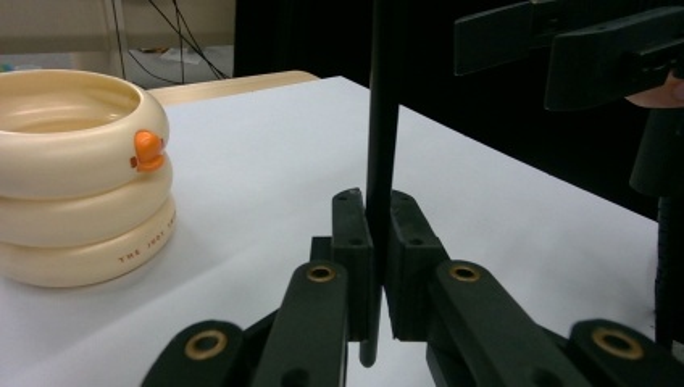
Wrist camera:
What is the distance between the camera and the cup? Tell me briefly. Answer 'None' if you can't see it. Answer: Estimated at 16.0 centimeters.
Distance of the spot at column 55, row 28 from camera < 200 centimeters? True or false? Answer: True
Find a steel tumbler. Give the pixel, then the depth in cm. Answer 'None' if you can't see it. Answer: None
